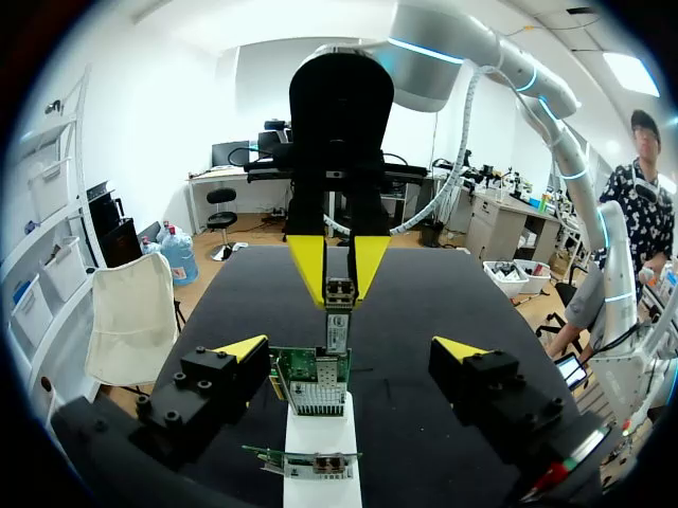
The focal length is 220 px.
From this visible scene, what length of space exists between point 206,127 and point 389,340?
3.272 m

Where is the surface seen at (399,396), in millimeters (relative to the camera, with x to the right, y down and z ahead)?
(68, 184, 252)

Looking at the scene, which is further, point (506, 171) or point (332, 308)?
point (506, 171)

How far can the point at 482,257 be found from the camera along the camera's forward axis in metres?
1.722

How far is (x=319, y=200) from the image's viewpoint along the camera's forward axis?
155 mm

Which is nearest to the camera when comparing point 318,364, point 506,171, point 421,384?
point 318,364

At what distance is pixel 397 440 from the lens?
19.5 centimetres

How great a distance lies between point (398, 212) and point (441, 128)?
53.18 inches

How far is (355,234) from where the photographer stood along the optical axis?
154 mm

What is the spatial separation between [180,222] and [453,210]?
10.533 feet

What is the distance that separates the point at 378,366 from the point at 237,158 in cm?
309.2

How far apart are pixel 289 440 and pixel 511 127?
12.154 feet

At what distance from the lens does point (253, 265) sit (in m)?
0.504

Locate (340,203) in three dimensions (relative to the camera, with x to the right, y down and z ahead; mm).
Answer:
(-90, -593, 2349)

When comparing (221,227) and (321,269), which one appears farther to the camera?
(221,227)

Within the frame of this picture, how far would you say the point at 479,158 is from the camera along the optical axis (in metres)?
2.404

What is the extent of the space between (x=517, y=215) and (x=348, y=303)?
6.704 ft

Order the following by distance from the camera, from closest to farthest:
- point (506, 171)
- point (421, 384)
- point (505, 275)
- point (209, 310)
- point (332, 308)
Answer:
1. point (332, 308)
2. point (421, 384)
3. point (209, 310)
4. point (505, 275)
5. point (506, 171)

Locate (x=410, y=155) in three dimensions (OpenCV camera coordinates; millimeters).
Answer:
(806, -1360, 2618)

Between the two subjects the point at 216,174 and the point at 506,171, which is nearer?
the point at 216,174

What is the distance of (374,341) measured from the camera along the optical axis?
338mm

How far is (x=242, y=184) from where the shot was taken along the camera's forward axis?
2.676 m

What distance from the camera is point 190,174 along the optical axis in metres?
2.026
